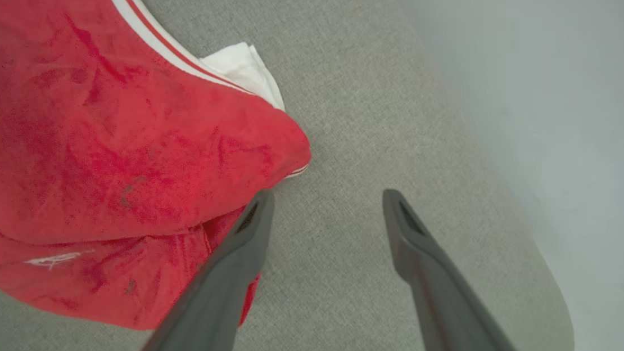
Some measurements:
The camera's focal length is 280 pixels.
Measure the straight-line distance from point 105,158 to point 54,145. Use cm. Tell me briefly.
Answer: Roughly 2.8 cm in a straight line.
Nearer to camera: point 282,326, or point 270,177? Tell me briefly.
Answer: That's point 270,177.
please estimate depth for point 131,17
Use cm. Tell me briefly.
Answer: It's 18.4 cm away.
